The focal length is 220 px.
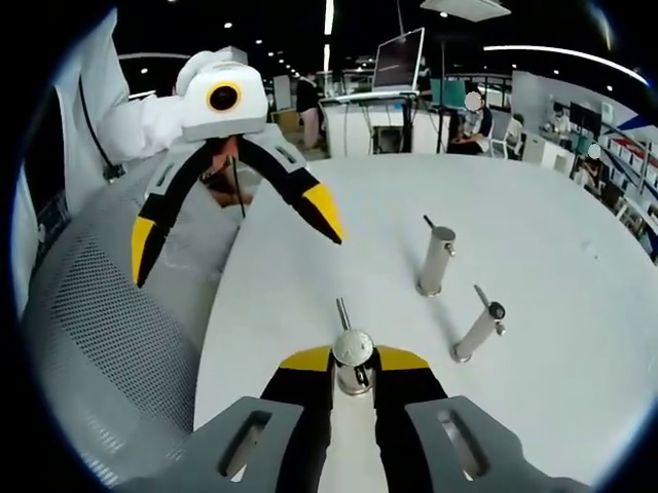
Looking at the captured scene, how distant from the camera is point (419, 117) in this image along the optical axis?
1708 mm

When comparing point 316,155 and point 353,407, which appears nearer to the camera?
point 353,407

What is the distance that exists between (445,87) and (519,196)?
1.622m

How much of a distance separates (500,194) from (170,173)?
50.7cm

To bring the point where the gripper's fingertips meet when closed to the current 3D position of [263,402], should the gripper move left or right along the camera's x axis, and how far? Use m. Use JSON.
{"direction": "left", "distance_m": 0.029}

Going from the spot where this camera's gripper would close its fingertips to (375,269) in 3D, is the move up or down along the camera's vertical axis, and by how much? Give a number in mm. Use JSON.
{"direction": "up", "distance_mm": 43}

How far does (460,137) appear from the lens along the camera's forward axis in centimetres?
183.5

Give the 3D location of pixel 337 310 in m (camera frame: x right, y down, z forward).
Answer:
(-0.004, 0.052, 0.185)

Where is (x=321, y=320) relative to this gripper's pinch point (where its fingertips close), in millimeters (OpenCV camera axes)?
(-22, -3, 52)

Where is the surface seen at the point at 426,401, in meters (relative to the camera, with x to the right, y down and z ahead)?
(0.028, 0.050, 0.057)

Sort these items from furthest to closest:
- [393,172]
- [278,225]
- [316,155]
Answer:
[316,155] > [393,172] > [278,225]

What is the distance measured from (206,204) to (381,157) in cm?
41.9

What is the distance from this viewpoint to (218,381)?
0.132 metres

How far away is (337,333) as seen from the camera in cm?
16.7

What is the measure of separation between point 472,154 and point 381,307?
2339mm

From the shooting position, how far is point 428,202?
319mm

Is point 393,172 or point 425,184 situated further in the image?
point 393,172

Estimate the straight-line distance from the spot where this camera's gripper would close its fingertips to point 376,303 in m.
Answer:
0.069

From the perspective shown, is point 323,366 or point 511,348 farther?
point 511,348

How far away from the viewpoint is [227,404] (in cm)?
11.8

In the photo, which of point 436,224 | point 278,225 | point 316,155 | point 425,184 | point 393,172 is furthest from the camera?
point 316,155

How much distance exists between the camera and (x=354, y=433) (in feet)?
0.344

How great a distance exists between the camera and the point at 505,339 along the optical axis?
140 millimetres

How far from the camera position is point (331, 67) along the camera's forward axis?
3494 millimetres

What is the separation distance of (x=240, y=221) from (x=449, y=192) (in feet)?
1.179

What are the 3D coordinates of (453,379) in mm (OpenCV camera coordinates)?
(83, 95, 126)

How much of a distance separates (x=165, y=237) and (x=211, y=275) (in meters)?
0.120
